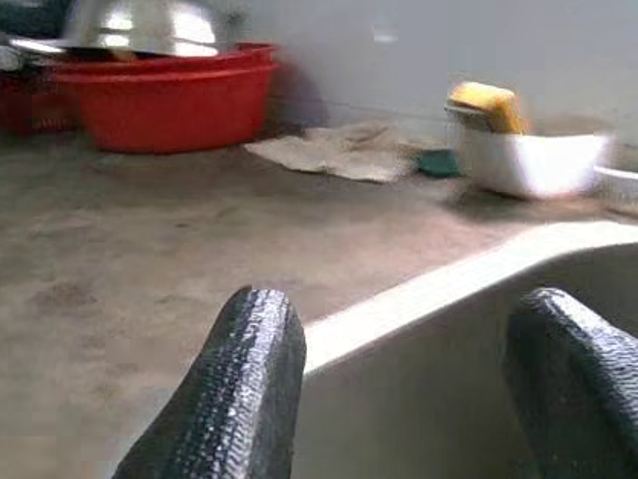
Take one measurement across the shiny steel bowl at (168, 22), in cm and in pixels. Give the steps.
Physical span ≈ 17.2 cm
Opposite edges: (69, 14), (225, 27)
Span in pixels = √((225 − 69)² + (27 − 14)²) = 157 px
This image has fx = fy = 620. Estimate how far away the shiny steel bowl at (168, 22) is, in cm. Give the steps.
Distance = focal length × physical span ÷ span in pixels = 620 × 17.2 ÷ 157 = 67.9 cm
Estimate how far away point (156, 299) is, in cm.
33.7
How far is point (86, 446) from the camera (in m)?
0.22
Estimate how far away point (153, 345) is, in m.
0.29
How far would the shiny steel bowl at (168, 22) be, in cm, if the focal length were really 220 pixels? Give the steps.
Distance = focal length × physical span ÷ span in pixels = 220 × 17.2 ÷ 157 = 24.1 cm
